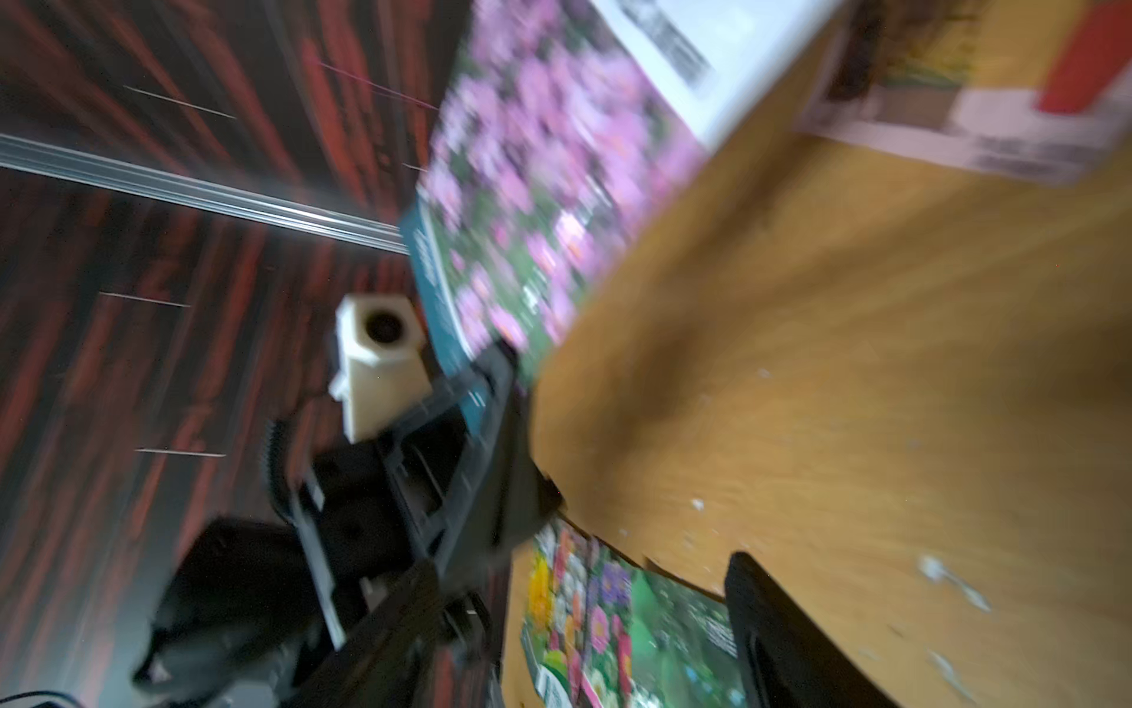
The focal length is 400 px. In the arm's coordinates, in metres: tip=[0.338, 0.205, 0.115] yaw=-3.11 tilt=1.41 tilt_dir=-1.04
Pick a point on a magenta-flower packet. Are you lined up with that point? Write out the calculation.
Magenta-flower packet: pixel (595, 99)
Going straight down, the gripper lands at: (906, 593)
Offset right in the image ~ 0.048 m, ignoring height (the point only appears left of the landing spot because of the viewpoint)
Offset up in the image ~ 0.114 m
Image right, in the arm's axes = (cos(yaw), sin(yaw)) = (cos(-3.11), sin(-3.11)) = (-1.000, -0.032)
Image up, in the arm's axes = (-sin(yaw), cos(yaw)) = (0.032, -1.000)
Move = offset right * image right + offset up * image up = 0.048 * (-1.000, -0.032) + 0.114 * (0.032, -1.000) = (-0.044, -0.116) m
Goal = tip + move = (0.338, 0.205) + (-0.044, -0.116) = (0.294, 0.089) m
Length of the move = sqrt((-0.044)**2 + (-0.116)**2) = 0.124 m
Lined up (within 0.02 m)? 0.124 >= 0.02, so no
